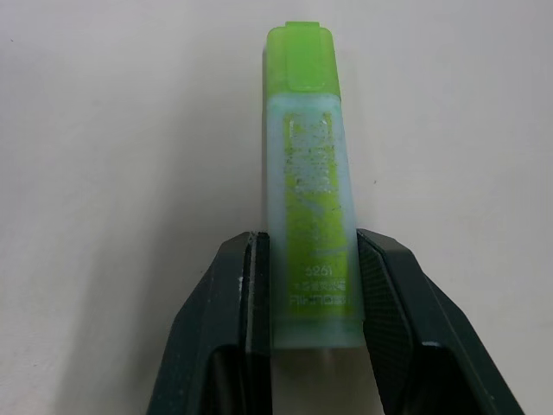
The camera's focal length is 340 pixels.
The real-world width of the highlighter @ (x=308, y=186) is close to 22 mm.
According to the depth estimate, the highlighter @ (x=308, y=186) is 90 mm from the camera.
